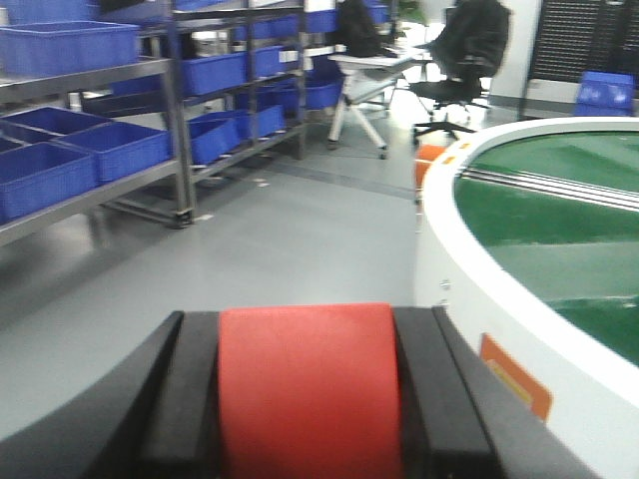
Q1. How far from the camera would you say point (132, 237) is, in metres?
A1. 2.610 metres.

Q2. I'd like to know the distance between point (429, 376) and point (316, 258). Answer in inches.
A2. 92.9 inches.

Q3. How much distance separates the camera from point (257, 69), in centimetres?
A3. 317.1 centimetres.

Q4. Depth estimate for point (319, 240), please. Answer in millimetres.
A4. 2621 millimetres.

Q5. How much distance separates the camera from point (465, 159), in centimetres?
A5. 127.0 centimetres.

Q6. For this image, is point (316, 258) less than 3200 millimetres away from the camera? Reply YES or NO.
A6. YES.

